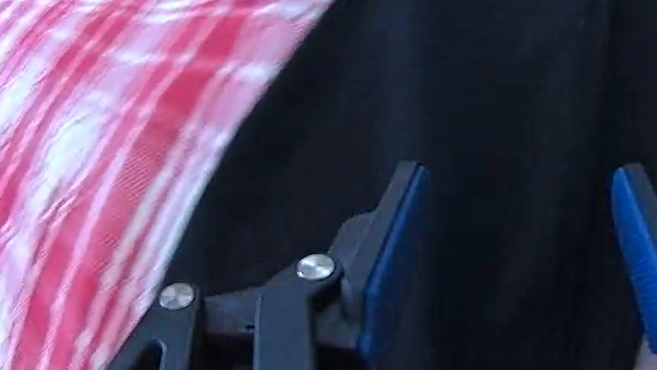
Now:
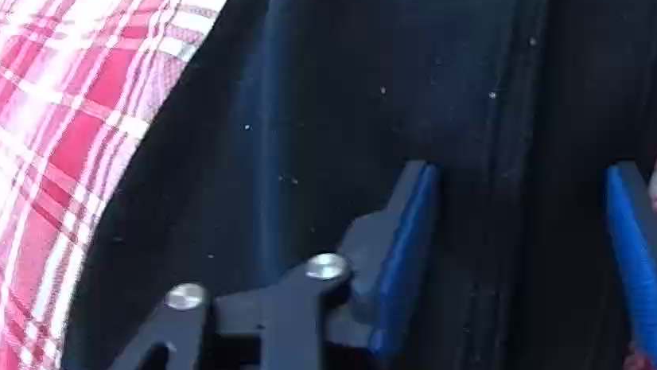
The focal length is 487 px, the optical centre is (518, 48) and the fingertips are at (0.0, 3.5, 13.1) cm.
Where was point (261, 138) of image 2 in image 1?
[388, 78]
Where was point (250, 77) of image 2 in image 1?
[376, 30]
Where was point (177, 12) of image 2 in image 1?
out of view
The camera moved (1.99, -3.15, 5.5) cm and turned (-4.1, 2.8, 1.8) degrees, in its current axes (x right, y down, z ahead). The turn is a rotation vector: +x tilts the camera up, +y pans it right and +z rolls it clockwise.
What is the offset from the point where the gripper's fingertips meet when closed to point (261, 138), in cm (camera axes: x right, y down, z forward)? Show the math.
In image 1: (388, 78)
Lens distortion: too large to triangulate
Estimated depth ≈ 12.5 cm
Right of the camera ≈ -7.4 cm
Down from the camera ≈ 2.6 cm
Offset = (right, down, depth) − fingertips = (-7.4, 2.6, 12.5) − (0.0, 3.5, 13.1) = (-7.4, -0.9, -0.6) cm
Would closing now pinch that exact spot? no
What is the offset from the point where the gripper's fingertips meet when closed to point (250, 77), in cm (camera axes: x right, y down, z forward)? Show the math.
In image 1: (376, 30)
Lens distortion: too large to triangulate
Estimated depth ≈ 14.4 cm
Right of the camera ≈ -8.9 cm
Down from the camera ≈ 0.9 cm
Offset = (right, down, depth) − fingertips = (-8.9, 0.9, 14.4) − (0.0, 3.5, 13.1) = (-8.9, -2.6, 1.3) cm
Would closing now pinch that exact spot? no
